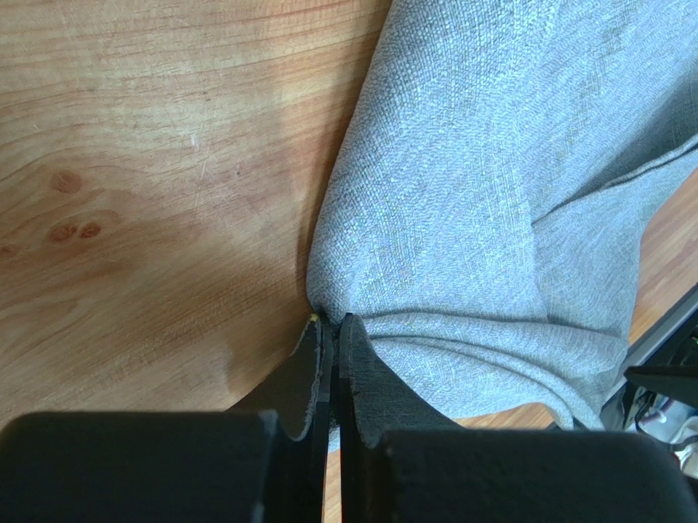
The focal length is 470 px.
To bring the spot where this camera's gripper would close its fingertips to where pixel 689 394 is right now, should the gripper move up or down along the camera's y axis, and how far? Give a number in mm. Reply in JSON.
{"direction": "down", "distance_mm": 65}

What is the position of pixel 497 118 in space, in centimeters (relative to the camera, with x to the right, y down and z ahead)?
(4.9, -4.7, 15.7)

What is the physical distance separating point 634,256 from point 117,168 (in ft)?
0.906

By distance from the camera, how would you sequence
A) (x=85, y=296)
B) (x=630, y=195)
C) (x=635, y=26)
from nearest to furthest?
(x=85, y=296), (x=635, y=26), (x=630, y=195)

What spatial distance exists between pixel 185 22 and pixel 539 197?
155 millimetres

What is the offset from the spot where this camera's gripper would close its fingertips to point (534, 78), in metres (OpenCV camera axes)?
(0.067, -0.083, 0.013)

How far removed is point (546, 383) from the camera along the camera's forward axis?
0.240m

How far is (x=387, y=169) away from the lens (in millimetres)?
136

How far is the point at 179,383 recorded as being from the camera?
5.09 inches

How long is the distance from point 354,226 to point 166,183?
0.054 meters

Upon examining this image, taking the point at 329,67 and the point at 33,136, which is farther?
the point at 329,67

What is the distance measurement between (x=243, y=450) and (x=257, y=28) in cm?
9.8

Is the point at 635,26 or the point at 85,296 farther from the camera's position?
the point at 635,26

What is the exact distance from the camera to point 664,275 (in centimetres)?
37.8

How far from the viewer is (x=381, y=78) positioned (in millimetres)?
126

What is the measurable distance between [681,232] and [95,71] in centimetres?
40.8

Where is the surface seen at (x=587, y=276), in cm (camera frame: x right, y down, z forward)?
(12.2, 0.8, 24.5)

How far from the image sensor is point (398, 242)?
0.154 metres

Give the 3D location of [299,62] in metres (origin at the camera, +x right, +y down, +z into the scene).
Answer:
(-0.012, -0.048, 0.114)

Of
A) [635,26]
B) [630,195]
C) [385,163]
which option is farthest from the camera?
[630,195]

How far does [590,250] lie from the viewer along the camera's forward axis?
0.792ft

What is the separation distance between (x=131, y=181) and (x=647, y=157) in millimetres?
241

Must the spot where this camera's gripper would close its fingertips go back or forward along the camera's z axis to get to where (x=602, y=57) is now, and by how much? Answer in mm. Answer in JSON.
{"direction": "forward", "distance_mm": 36}

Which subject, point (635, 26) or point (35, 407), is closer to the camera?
point (35, 407)

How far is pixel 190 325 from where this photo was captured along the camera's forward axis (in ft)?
0.407

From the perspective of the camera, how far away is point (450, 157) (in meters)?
0.152

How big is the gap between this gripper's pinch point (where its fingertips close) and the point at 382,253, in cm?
2.7
